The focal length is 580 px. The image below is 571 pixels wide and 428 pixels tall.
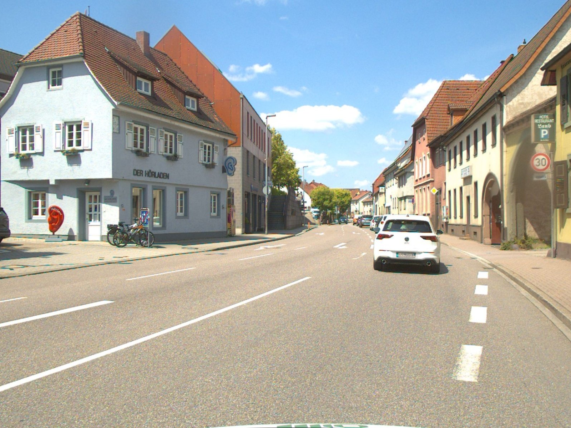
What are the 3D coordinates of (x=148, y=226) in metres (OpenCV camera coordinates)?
(-5.78, 0.49, 24.39)

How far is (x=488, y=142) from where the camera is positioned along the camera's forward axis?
2691 cm

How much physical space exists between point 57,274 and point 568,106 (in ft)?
51.1

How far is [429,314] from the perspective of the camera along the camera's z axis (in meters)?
8.89

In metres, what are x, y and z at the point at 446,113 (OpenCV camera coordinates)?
(12.10, -7.21, 43.25)

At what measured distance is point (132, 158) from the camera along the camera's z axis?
85.1 ft

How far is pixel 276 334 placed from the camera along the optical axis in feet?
24.1

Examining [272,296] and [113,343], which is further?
[272,296]

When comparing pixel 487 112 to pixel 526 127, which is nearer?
pixel 526 127

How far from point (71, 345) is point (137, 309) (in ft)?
7.80

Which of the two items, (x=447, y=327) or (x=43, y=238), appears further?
(x=43, y=238)

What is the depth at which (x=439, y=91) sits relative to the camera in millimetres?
51434

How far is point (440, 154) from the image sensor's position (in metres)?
44.3

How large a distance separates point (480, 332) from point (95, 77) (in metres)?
21.6

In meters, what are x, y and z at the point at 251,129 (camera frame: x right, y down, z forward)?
(-2.75, -6.43, 45.83)

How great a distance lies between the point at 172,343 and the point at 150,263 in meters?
11.9

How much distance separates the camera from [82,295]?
1064 centimetres

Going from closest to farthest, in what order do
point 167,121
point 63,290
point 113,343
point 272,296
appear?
point 113,343 < point 272,296 < point 63,290 < point 167,121

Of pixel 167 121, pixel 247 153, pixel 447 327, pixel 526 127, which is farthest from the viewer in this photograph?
pixel 247 153

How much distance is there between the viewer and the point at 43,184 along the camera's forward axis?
87.2 feet

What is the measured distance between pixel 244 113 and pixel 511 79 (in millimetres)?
21882

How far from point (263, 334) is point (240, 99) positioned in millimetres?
35490

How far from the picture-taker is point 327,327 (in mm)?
7795
